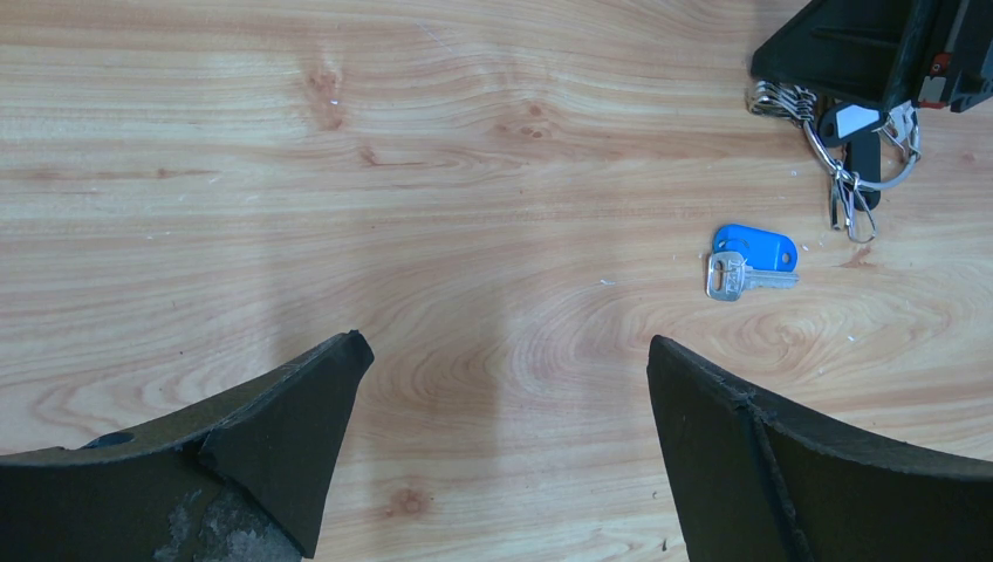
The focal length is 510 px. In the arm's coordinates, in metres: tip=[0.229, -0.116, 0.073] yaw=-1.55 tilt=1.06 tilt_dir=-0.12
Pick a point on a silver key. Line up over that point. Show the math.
Silver key: at (732, 278)
Where the gripper would land: (463, 350)
Gap right in the image ≈ 0.128 m
Gap up in the image ≈ 0.035 m
Image right, in the arm's axes = (cos(yaw), sin(yaw)) = (cos(-1.55), sin(-1.55)) = (0.021, -1.000)
Image up, in the arm's axes = (-sin(yaw), cos(yaw)) = (1.000, 0.021)
Move = gap right × image right + gap up × image up = 0.128 × (0.021, -1.000) + 0.035 × (1.000, 0.021) = (0.038, -0.127) m
New position = tip + move = (0.229, -0.116) + (0.038, -0.127) = (0.267, -0.243) m
Length of the move = √(0.038² + (-0.127)²) = 0.133 m
Lined up already (within 0.02 m)? 0.133 ≥ 0.02, so no
